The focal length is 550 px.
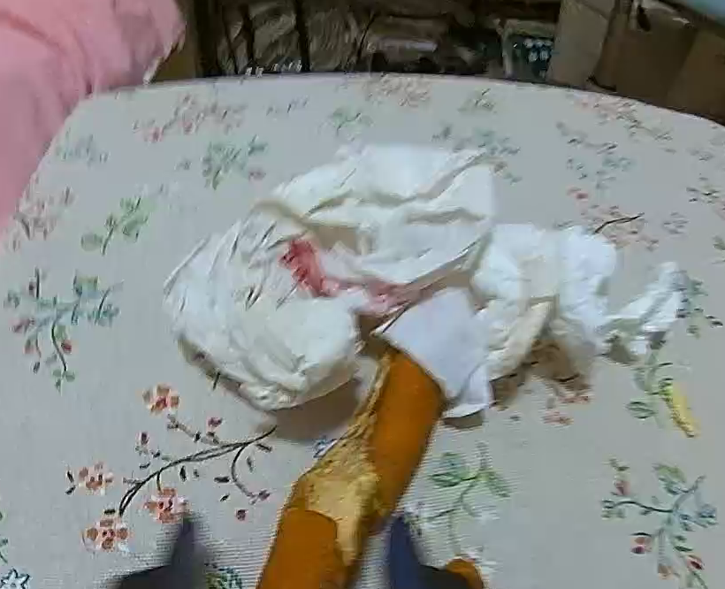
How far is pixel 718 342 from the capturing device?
19.3cm

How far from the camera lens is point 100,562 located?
11.2cm

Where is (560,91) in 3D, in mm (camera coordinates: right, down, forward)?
(137, -141, 338)

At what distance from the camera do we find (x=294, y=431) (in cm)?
14.7

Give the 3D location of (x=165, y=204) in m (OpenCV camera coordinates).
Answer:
(-0.080, -0.039, 0.215)

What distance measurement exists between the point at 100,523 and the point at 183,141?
0.620 feet

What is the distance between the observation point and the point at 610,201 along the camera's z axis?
252mm

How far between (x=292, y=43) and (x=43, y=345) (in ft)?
4.104

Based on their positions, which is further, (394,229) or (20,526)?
(394,229)

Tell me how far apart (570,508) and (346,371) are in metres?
0.075

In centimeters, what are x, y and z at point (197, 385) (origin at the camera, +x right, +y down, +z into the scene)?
(-4.9, 2.6, 15.5)

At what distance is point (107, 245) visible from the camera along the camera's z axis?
195mm

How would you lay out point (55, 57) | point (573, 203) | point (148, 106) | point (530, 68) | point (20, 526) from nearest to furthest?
point (20, 526), point (573, 203), point (148, 106), point (55, 57), point (530, 68)

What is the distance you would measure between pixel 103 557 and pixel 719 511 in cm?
18.5

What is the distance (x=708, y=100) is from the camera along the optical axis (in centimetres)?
79.9

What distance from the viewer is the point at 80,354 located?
6.21 inches

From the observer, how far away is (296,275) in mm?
156

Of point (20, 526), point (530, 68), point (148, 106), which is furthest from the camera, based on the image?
point (530, 68)

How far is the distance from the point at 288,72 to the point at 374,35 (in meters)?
0.235

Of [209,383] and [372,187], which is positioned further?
[372,187]

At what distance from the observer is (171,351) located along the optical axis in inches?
6.39

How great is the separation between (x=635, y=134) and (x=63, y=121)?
35.4 cm

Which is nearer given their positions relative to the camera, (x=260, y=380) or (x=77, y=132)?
(x=260, y=380)
